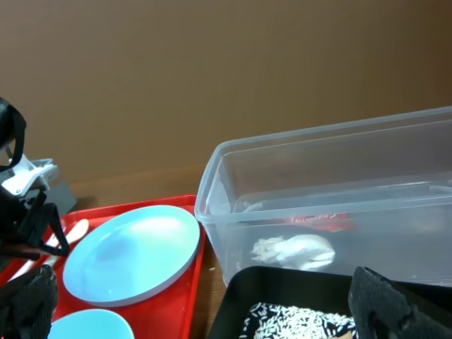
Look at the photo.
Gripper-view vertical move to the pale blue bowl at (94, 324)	down
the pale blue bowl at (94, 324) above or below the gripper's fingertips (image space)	below
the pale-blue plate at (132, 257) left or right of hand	left
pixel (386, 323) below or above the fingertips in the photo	below
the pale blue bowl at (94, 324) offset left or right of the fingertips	4.0 in to the left
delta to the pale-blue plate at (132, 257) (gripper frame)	3.8 in to the left, 8.2 in down, 9.9 in forward
